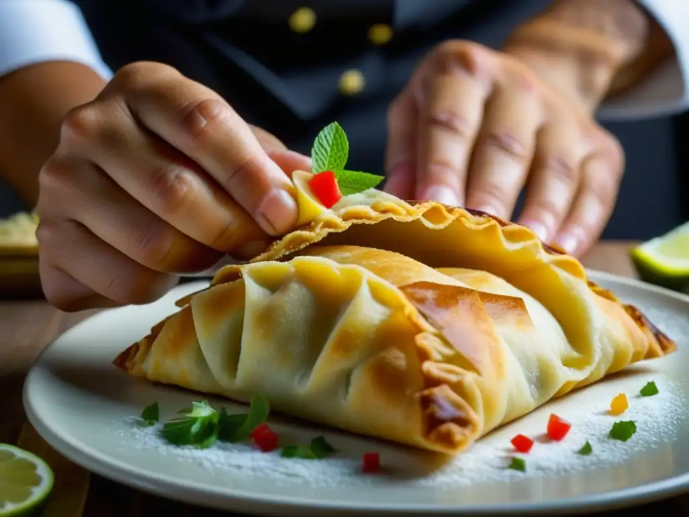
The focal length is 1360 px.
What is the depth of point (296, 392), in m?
0.435
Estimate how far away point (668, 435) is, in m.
0.419
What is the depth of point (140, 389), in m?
0.466
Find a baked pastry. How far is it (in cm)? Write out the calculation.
Location: (400, 326)
Opposite edges: (119, 355), (669, 338)
Size in pixels = sqrt((669 - 119)**2 + (355 - 338)**2) = 550 px
Real size ~ 18.0 cm
Distance = focal length * real size / size in pixels = 1360 * 18.0 / 550 = 44.5 cm
